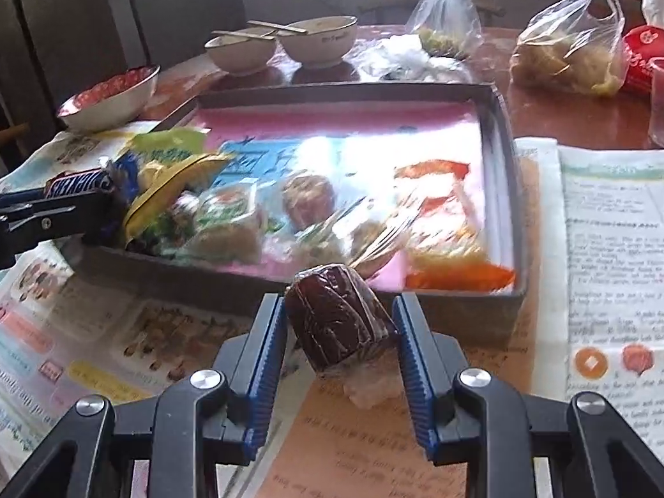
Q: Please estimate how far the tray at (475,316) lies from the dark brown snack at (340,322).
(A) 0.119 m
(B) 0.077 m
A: (B)
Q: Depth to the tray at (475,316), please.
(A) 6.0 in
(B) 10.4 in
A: (A)
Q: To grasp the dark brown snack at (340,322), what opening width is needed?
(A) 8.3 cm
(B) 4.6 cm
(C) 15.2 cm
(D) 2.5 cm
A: (D)
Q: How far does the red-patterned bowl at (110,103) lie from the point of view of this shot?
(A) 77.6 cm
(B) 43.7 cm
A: (B)
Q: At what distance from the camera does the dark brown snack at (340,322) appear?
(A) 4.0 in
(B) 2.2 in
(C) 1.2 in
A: (A)
